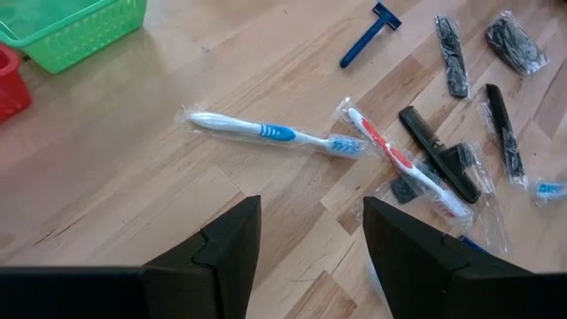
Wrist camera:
Input: Suppose the lens faces north horizontally: is the black comb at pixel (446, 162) more to the east or west of the image centre?
Output: east
Input: Which image direction, left or right, takes a centred tool away from the black comb?
Output: left
